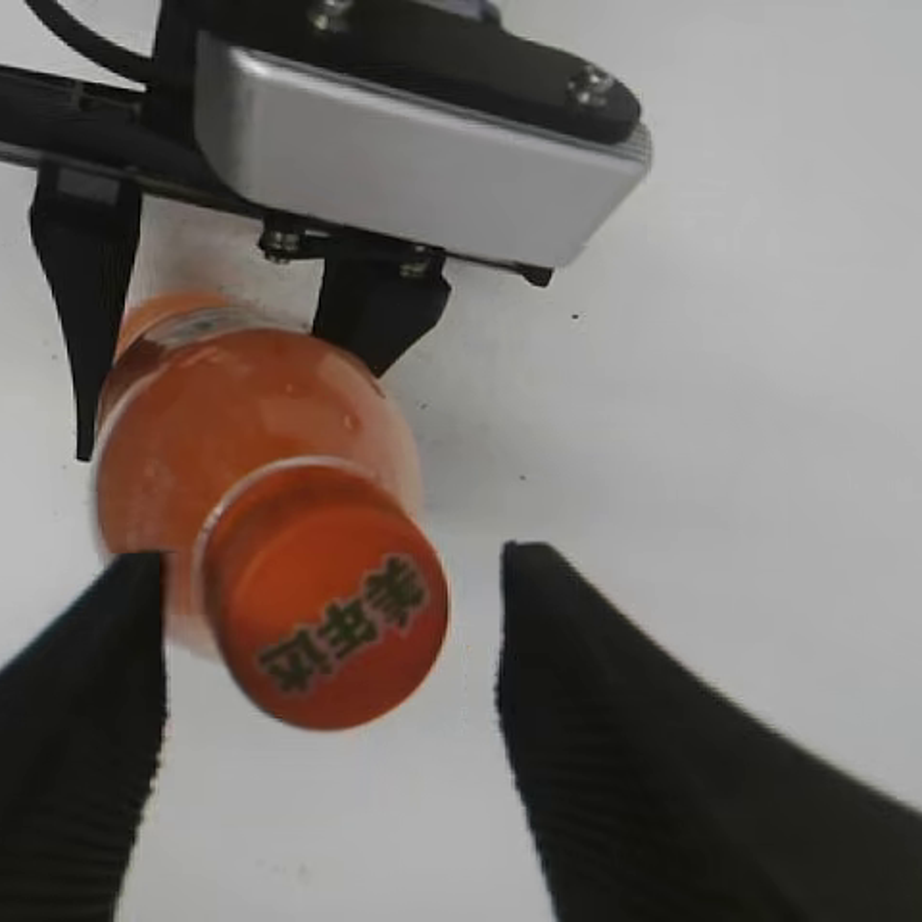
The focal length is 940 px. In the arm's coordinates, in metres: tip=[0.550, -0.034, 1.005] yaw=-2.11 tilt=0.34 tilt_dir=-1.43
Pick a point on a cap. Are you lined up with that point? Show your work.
Cap: pixel (325, 615)
Going straight down, the gripper lands at: (339, 623)
Offset right in the picture ≈ -0.004 m
Offset up in the picture ≈ 0.005 m
Picture right, in the arm's axes = (cos(yaw), sin(yaw)) = (cos(-2.11), sin(-2.11)) = (-0.513, -0.858)
Picture up, in the arm's axes = (-sin(yaw), cos(yaw)) = (0.858, -0.513)
Move = offset right × picture right + offset up × picture up = -0.004 × (-0.513, -0.858) + 0.005 × (0.858, -0.513) = (0.006, 0.001) m
Target = tip + move = (0.550, -0.034) + (0.006, 0.001) = (0.556, -0.033) m
Distance to move = √(0.006² + 0.001²) = 0.006 m
Lined up (within 0.02 m)? 0.006 < 0.02, so yes
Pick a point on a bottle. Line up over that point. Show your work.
Bottle: pixel (250, 433)
Going straight down, the gripper lands at: (339, 623)
Offset right in the picture ≈ -0.006 m
Offset up in the picture ≈ 0.020 m
Picture right, in the arm's axes = (cos(yaw), sin(yaw)) = (cos(-2.11), sin(-2.11)) = (-0.513, -0.858)
Picture up, in the arm's axes = (-sin(yaw), cos(yaw)) = (0.858, -0.513)
Move = offset right × picture right + offset up × picture up = -0.006 × (-0.513, -0.858) + 0.020 × (0.858, -0.513) = (0.020, -0.005) m
Target = tip + move = (0.550, -0.034) + (0.020, -0.005) = (0.570, -0.039) m
Distance to move = √(0.020² + (-0.005)²) = 0.021 m
Lined up before the move (within 0.02 m)? 0.021 ≥ 0.02, so no
